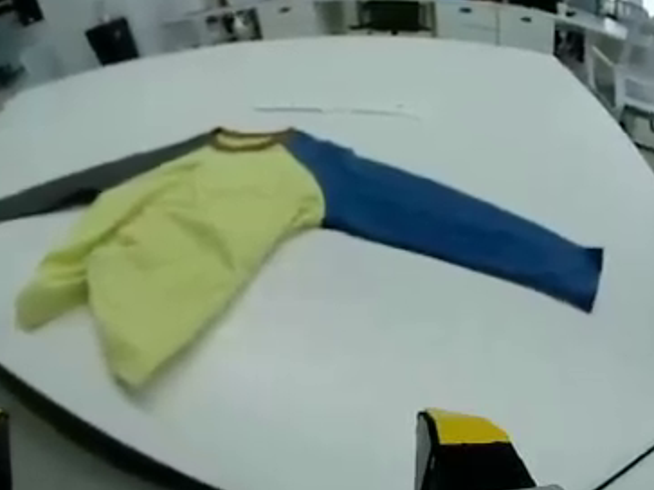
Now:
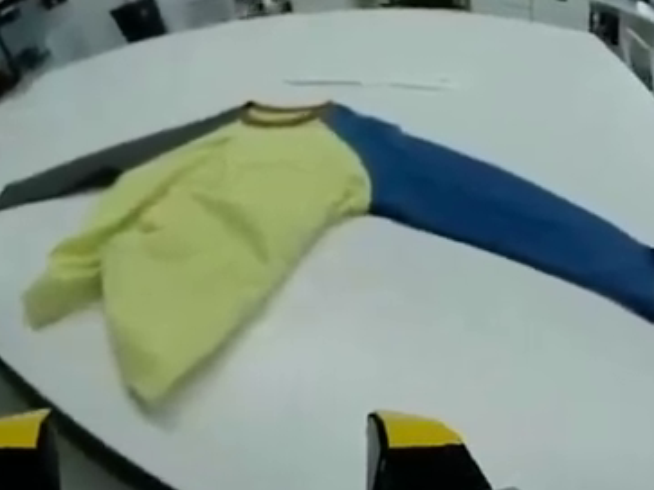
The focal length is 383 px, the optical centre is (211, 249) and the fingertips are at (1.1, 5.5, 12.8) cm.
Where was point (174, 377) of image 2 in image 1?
[152, 368]
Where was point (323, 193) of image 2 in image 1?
[282, 212]
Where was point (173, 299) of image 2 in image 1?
[152, 303]
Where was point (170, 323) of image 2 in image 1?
[149, 323]
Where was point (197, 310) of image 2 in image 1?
[173, 311]
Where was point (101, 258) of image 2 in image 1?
[86, 268]
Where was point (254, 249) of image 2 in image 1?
[223, 259]
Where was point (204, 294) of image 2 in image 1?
[178, 298]
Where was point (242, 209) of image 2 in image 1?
[212, 226]
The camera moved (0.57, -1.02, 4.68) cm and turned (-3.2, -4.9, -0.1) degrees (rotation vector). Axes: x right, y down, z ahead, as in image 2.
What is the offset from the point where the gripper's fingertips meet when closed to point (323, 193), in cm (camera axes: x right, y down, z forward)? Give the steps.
Same point in image 1: (282, 212)
Lens distortion: small
With the camera's turn undone = (282, 212) rotated by (3.2, 4.9, 0.1) degrees = (317, 189)
Parallax in x = 317 - 323 = -6 px, too small to triangulate
Depth by eye ≈ 34.2 cm
Right of the camera ≈ 10.4 cm
Down from the camera ≈ -5.2 cm
From the fingertips = (right, down, depth) - fingertips = (10.4, -5.2, 34.2) - (1.1, 5.5, 12.8) = (9.3, -10.7, 21.4) cm
Between the fingers? no
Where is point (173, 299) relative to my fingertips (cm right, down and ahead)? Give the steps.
Same point in image 1: (152, 303)
Lens distortion: small
With the camera's turn undone = (152, 303) rotated by (3.2, 4.9, 0.1) degrees = (185, 281)
Parallax in y = 281 - 299 = -18 px
Pixels from centre = 281 - 249 = 32 px
Depth = (focal length × move down - pixels from centre × move ahead) / parallax = (383 × (-1.02) - 32 × 4.68) / (-18) = (-390.66 - 149.76) / (-18) = -540.42 / (-18) = 30.0 cm
Right of the camera = (x - centre x) × depth / focal length = (173 - 211) × 30.0 / 383 = -3.0 cm
Down from the camera = (y - centre y) × depth / focal length = (299 - 249) × 30.0 / 383 = 3.9 cm
From the fingertips = (right, down, depth) - fingertips = (-3.0, 3.9, 30.0) - (1.1, 5.5, 12.8) = (-4.1, -1.6, 17.2) cm
Between the fingers? no
